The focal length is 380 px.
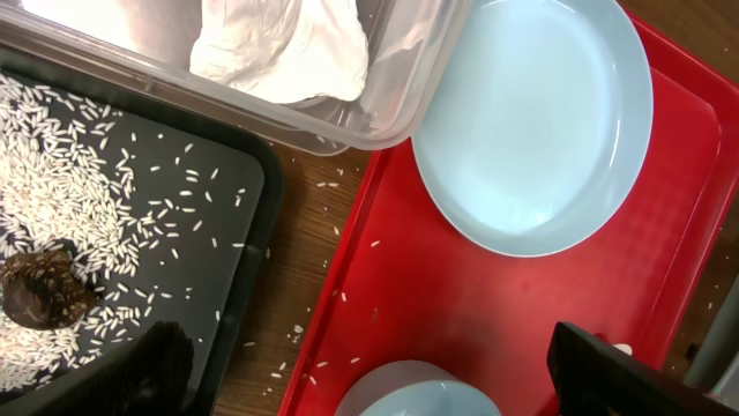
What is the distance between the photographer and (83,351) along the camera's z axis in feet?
0.686

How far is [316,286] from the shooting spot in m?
0.243

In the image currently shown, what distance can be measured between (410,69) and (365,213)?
113 millimetres

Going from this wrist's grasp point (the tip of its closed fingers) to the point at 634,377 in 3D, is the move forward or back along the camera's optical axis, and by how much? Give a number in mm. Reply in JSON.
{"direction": "back", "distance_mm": 30}

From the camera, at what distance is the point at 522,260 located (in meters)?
0.279

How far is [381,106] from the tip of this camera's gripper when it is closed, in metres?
0.137

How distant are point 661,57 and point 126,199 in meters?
0.379

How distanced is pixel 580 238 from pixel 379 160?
0.160m

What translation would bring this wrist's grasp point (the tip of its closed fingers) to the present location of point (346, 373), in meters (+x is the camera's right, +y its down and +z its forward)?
(-0.015, 0.078, 0.159)

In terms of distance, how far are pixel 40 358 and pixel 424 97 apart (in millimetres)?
245

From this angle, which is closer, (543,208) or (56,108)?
(56,108)

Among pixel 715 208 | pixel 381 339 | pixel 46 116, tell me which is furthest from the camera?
pixel 715 208

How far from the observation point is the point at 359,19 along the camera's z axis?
0.216 m

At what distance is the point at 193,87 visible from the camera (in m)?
0.119

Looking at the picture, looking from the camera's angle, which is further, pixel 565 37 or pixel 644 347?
pixel 644 347

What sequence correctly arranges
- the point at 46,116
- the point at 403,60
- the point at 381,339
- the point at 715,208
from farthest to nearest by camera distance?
the point at 715,208
the point at 381,339
the point at 46,116
the point at 403,60

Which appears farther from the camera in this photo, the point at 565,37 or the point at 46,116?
the point at 565,37

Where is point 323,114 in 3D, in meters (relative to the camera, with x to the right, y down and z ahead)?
(-0.027, -0.055, 0.221)

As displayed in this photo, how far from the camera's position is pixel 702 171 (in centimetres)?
31.4

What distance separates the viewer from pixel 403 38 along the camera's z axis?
6.87 inches

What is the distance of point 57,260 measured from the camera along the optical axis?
19.3cm

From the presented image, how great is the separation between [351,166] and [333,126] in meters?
0.107

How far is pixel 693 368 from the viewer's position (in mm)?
343

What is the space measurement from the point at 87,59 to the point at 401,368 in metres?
0.255

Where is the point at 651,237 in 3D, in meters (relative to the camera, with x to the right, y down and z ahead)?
(0.235, 0.024, 0.309)

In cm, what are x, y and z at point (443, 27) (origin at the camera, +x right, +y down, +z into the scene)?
(2.7, -6.6, 13.6)

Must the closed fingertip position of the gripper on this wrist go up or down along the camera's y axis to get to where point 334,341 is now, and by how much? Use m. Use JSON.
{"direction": "down", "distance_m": 0.054}
